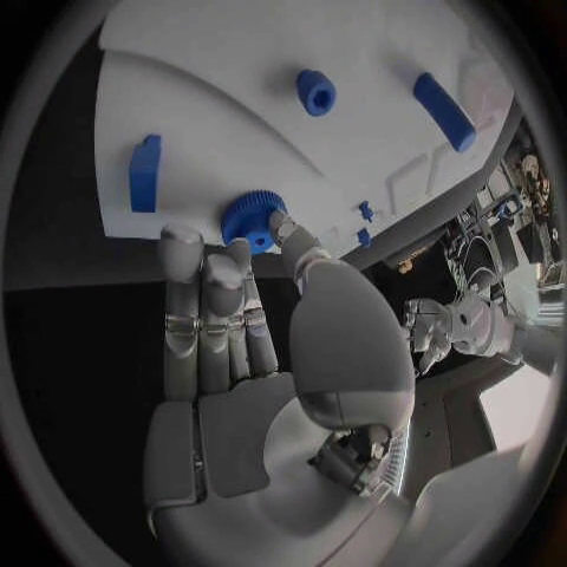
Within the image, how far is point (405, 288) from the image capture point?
91.73 inches

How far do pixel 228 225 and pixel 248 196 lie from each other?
0.95 inches

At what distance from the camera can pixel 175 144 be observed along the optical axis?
0.200 feet

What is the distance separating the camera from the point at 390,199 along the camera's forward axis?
0.565 feet

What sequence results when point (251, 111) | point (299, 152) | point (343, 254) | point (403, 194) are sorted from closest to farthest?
point (251, 111) < point (299, 152) < point (403, 194) < point (343, 254)

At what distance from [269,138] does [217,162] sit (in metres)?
0.03

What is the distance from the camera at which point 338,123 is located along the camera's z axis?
72mm

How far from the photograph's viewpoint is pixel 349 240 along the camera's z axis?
0.27 meters

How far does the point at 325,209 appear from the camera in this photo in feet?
0.53

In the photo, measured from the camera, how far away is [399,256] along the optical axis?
1.21 meters

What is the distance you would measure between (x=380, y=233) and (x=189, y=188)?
36.0cm

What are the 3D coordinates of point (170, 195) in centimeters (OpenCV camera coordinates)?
(-7.3, -4.8, 8.7)

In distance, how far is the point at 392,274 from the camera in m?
2.47

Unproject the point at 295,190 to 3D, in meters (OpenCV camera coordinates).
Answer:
(0.014, -0.062, 0.125)

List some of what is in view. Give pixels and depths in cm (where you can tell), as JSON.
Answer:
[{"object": "white task board", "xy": [236, 83]}, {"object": "longer blue pin", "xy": [444, 112]}, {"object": "short blue cylinder", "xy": [317, 90]}, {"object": "blue block", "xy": [144, 174]}, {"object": "blue gear", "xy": [249, 217], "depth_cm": 12.1}]

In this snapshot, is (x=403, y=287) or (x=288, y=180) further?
(x=403, y=287)

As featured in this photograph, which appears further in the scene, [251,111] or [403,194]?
[403,194]

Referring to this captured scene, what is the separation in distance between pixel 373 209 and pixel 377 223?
0.202 ft
